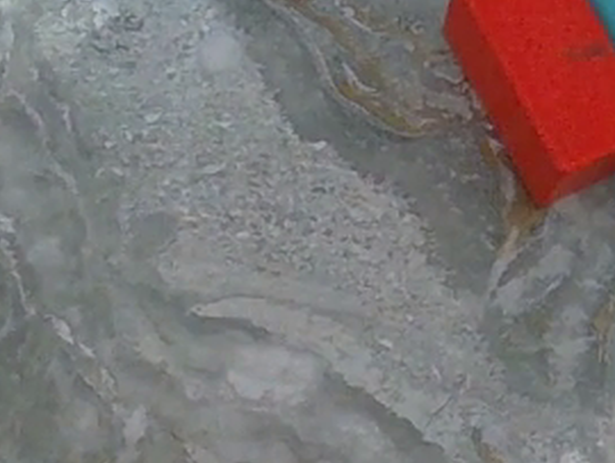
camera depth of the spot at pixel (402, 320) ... 9.3 in
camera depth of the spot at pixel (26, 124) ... 10.0 in
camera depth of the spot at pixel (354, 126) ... 9.9 in
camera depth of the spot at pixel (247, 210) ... 9.7 in
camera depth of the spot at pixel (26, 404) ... 9.2 in
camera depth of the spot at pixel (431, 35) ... 10.2 in
